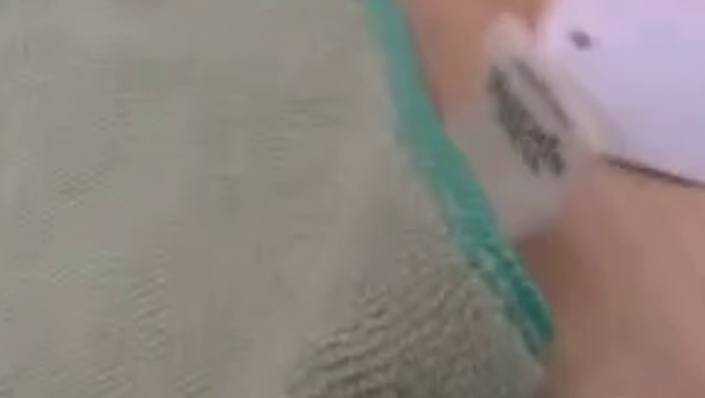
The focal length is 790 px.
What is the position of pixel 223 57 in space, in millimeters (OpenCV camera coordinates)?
(-26, -28, 168)

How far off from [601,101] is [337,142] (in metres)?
0.048

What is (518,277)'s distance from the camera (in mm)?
119

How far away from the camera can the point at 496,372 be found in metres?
0.116

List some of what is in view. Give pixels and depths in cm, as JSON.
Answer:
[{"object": "white tag", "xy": [696, 89], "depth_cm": 13.4}]

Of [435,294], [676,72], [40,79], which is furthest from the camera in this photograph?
[40,79]

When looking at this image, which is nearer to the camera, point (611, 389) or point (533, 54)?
point (611, 389)

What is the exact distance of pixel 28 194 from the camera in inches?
6.67

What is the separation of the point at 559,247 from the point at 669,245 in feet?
0.057

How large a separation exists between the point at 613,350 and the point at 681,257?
0.061ft

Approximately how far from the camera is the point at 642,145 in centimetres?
13.3

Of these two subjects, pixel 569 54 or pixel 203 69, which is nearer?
pixel 569 54

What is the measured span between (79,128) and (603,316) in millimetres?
114

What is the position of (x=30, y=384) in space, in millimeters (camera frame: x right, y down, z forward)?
(-60, 35, 150)

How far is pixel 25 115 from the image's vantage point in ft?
0.585

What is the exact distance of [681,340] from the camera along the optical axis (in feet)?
0.386

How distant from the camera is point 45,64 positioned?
0.600 feet

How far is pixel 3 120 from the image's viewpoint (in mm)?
180
